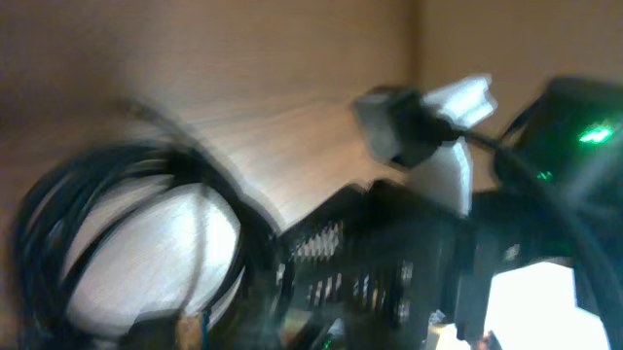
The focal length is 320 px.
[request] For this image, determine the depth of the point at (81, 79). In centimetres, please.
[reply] 18.7 centimetres.
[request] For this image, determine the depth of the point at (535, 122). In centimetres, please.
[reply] 17.6 centimetres.
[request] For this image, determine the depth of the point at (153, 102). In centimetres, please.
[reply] 22.6 centimetres.
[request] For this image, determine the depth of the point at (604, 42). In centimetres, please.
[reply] 59.2 centimetres.
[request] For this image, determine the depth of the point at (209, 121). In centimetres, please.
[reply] 27.0 centimetres.
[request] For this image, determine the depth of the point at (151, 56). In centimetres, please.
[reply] 22.1 centimetres.
